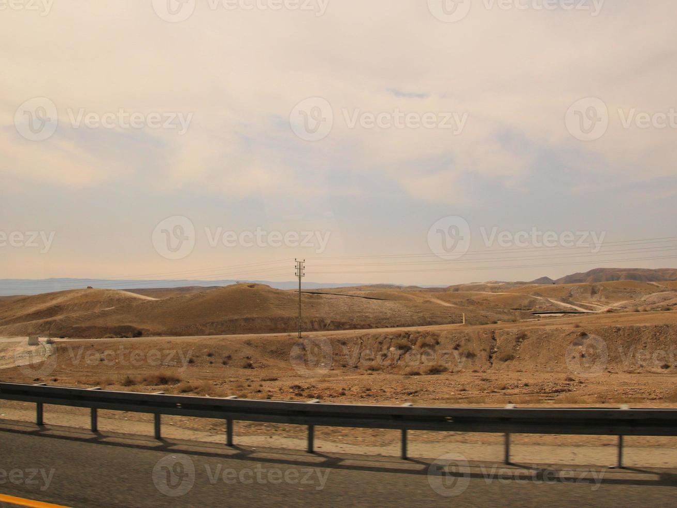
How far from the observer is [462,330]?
47243 mm

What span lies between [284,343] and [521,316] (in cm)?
4111

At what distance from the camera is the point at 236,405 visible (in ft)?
29.7

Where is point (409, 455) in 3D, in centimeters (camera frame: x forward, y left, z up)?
(849, -110, -309)

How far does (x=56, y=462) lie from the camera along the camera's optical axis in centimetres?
795

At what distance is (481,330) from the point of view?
46.0 metres

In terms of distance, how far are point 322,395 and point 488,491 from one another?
1614 cm

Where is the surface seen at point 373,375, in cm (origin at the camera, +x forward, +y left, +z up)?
(3478, -218, -761)

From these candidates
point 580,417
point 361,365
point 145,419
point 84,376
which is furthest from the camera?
point 361,365

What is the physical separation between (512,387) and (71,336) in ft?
197

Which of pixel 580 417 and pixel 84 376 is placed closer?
pixel 580 417

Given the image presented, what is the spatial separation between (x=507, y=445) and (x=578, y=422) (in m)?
1.00

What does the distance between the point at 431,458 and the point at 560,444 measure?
2.58m

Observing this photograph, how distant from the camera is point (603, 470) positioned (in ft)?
23.8

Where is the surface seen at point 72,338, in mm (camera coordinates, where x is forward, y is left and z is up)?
(66182, 31526, -10008)

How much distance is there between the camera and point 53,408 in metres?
14.1

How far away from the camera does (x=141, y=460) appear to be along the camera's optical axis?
26.6 feet

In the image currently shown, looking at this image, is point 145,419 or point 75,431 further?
point 145,419

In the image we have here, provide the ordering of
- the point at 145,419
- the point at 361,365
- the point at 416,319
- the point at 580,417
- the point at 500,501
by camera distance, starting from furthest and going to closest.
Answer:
the point at 416,319 → the point at 361,365 → the point at 145,419 → the point at 580,417 → the point at 500,501

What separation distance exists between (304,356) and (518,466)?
4033 centimetres

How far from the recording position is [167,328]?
7172 centimetres

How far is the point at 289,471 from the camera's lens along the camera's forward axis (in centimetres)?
747

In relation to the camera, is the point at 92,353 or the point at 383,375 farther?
the point at 92,353
